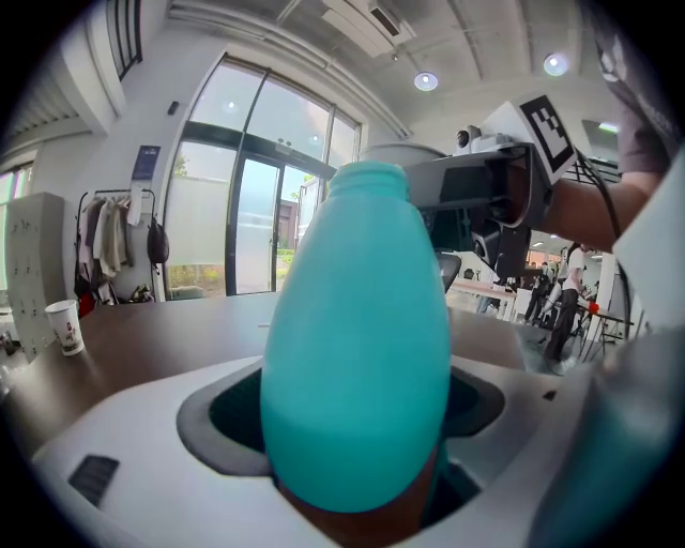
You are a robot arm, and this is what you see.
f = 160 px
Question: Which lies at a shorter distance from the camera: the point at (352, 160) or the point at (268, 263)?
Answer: the point at (268, 263)

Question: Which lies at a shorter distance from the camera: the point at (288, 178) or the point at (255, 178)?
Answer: the point at (255, 178)

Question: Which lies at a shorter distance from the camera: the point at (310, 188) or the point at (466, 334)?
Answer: the point at (466, 334)

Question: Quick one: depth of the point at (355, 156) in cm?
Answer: 337 centimeters

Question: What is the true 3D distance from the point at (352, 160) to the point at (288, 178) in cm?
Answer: 176 centimeters

